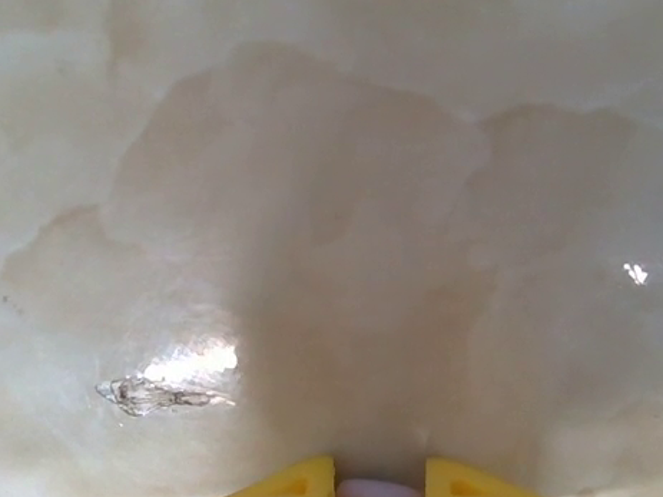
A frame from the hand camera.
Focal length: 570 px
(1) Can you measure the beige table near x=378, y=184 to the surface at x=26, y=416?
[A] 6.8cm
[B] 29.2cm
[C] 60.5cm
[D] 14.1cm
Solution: A
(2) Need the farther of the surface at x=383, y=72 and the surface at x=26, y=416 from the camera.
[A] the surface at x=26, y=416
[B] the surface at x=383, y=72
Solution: A
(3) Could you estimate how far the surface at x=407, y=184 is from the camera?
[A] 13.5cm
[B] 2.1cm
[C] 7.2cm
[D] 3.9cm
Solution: C
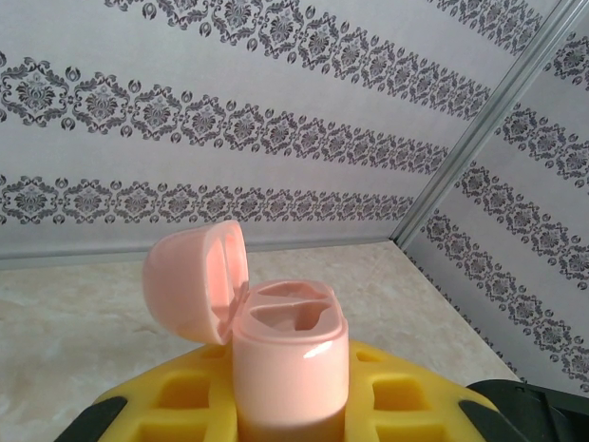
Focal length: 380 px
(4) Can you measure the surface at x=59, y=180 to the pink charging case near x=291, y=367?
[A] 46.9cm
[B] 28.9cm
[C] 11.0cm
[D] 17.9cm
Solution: A
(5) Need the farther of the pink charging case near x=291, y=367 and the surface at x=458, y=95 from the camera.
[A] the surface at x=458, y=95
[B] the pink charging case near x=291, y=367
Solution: A
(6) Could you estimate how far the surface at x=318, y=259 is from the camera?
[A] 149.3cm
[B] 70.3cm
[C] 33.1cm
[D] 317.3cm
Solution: B
